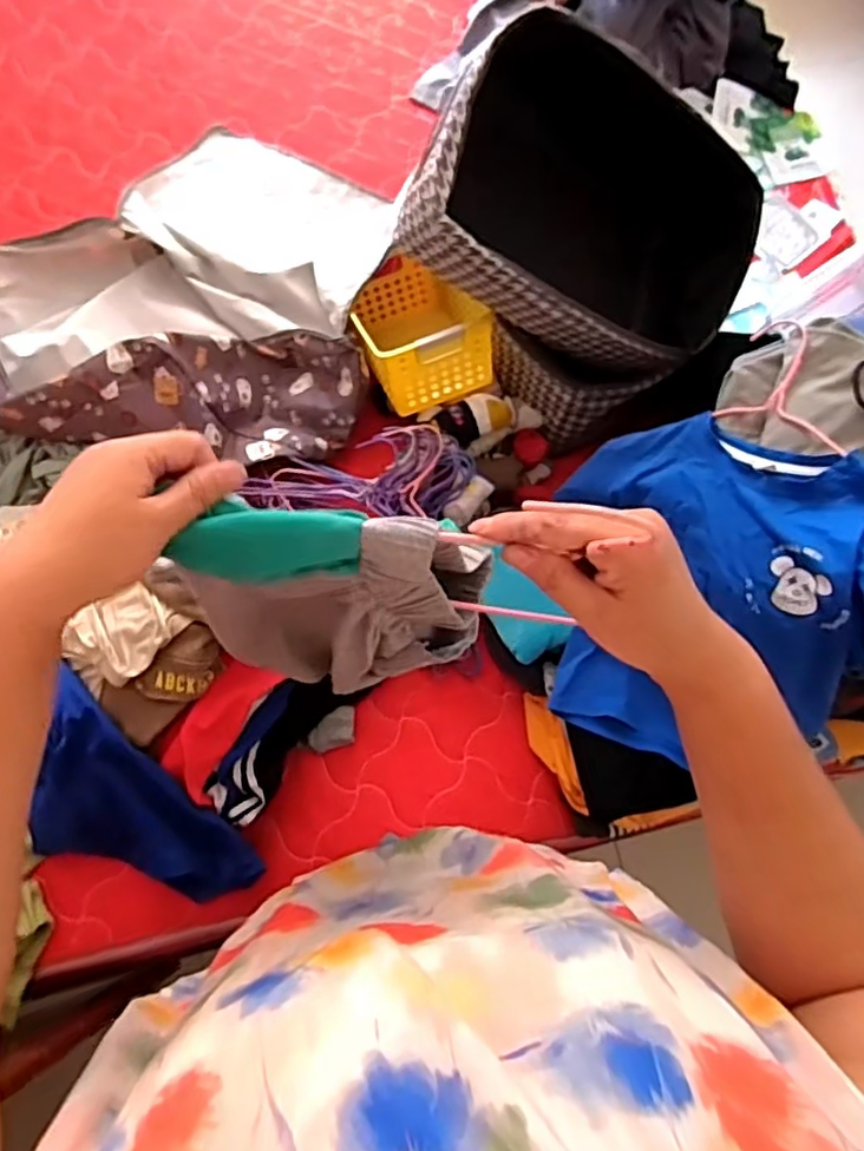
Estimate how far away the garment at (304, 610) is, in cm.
48.2
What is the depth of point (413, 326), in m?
1.06
